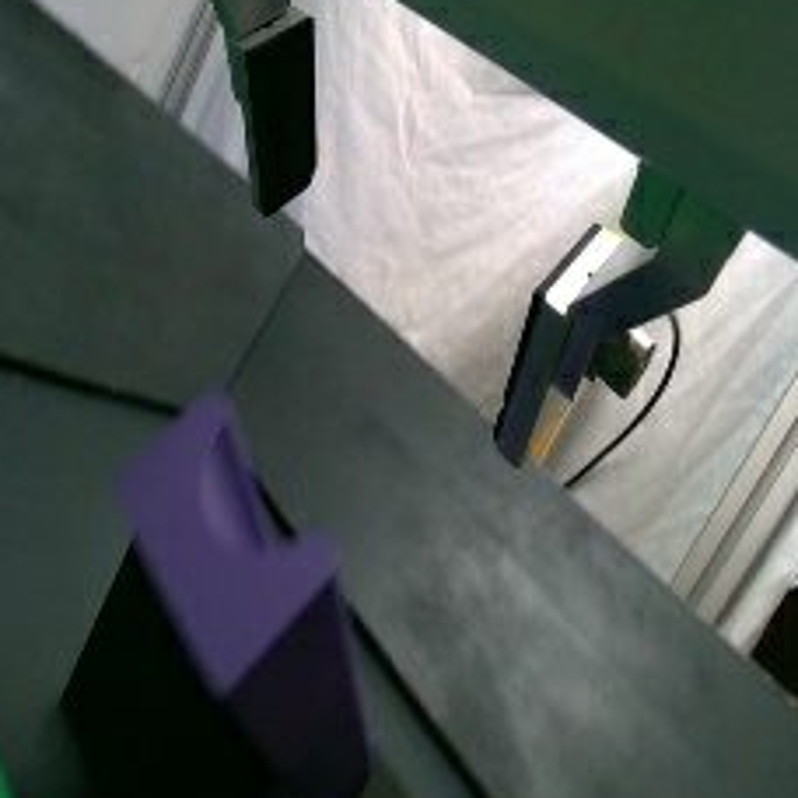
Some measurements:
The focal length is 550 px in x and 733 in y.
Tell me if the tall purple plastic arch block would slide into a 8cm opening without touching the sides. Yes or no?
Yes.
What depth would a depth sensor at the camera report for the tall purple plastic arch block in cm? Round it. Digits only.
13
